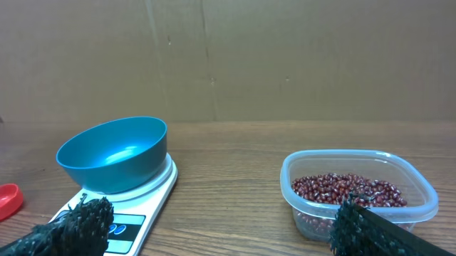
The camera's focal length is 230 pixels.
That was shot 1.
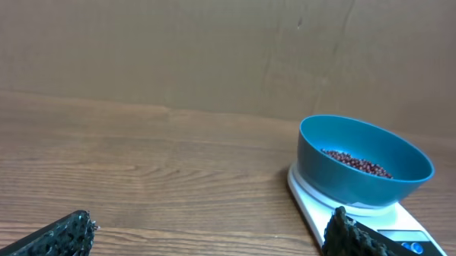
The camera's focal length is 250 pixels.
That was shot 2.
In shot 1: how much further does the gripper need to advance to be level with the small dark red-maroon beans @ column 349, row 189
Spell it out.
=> Sixteen centimetres
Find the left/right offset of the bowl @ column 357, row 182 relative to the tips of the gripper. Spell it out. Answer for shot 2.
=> Seventeen centimetres to the right
